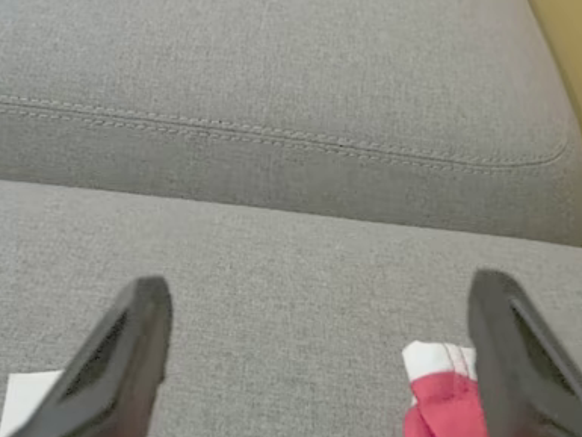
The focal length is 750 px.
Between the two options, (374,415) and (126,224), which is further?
(126,224)

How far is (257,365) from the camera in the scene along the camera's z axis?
26.3 cm

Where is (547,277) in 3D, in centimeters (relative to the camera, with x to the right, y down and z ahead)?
(12.0, 2.8, 34.3)

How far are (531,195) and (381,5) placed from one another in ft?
0.616

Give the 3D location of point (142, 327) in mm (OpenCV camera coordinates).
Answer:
(-19, 14, 98)

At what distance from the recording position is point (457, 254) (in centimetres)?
35.1

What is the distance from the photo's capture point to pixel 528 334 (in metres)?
0.096

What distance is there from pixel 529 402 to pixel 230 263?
0.234 m

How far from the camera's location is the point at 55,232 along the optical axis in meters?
0.316

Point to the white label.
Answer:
(24, 398)

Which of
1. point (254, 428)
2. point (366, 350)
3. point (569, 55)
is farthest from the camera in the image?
point (569, 55)

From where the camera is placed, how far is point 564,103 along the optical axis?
533 mm

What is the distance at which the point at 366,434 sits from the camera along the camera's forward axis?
0.244 meters

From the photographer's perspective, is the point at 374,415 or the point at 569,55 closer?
the point at 374,415

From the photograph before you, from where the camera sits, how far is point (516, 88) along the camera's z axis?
52.2cm

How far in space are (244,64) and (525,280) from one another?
0.786 ft

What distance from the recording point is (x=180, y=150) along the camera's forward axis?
46.0 cm

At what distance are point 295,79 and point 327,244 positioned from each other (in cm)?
17.5
